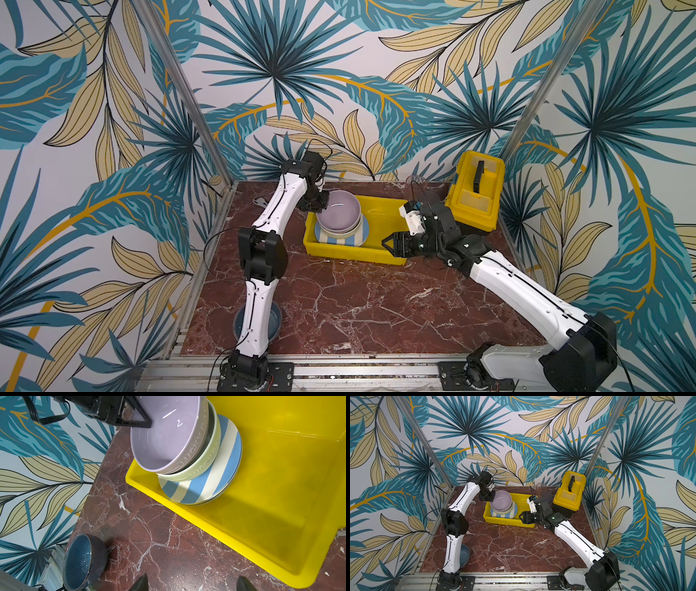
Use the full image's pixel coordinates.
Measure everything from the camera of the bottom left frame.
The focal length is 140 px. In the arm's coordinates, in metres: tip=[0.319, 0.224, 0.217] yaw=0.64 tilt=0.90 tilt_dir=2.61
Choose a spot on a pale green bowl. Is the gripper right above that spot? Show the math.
Pale green bowl: pixel (202, 466)
Spot straight below the gripper: (236, 564)
Error right in the picture ≈ -0.024 m
Error up in the picture ≈ 0.150 m
Picture right, in the arm's axes = (cos(yaw), sin(yaw)) = (cos(0.64), sin(0.64)) = (0.802, 0.597)
Picture up, in the arm's axes = (-sin(yaw), cos(yaw)) = (-0.597, 0.802)
Move = error right * picture right + error up * picture up = -0.024 * (0.802, 0.597) + 0.150 * (-0.597, 0.802) = (-0.109, 0.106) m
Target = tip + move = (0.319, 0.224) + (-0.109, 0.106) = (0.210, 0.330) m
Distance to move = sqrt((-0.109)^2 + 0.106^2) = 0.152 m
Lined up (within 0.02 m)? 0.152 >= 0.02, so no
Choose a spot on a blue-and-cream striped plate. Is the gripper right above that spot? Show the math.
Blue-and-cream striped plate: pixel (211, 483)
Spot straight below the gripper: (236, 564)
Error right in the picture ≈ -0.025 m
Error up in the picture ≈ 0.143 m
Picture right, in the arm's axes = (cos(yaw), sin(yaw)) = (cos(0.64), sin(0.64)) = (0.802, 0.597)
Picture up, in the arm's axes = (-sin(yaw), cos(yaw)) = (-0.597, 0.802)
Move = error right * picture right + error up * picture up = -0.025 * (0.802, 0.597) + 0.143 * (-0.597, 0.802) = (-0.105, 0.100) m
Target = tip + move = (0.319, 0.224) + (-0.105, 0.100) = (0.214, 0.324) m
Distance to move = sqrt((-0.105)^2 + 0.100^2) = 0.145 m
Lined up (within 0.02 m)? 0.145 >= 0.02, so no
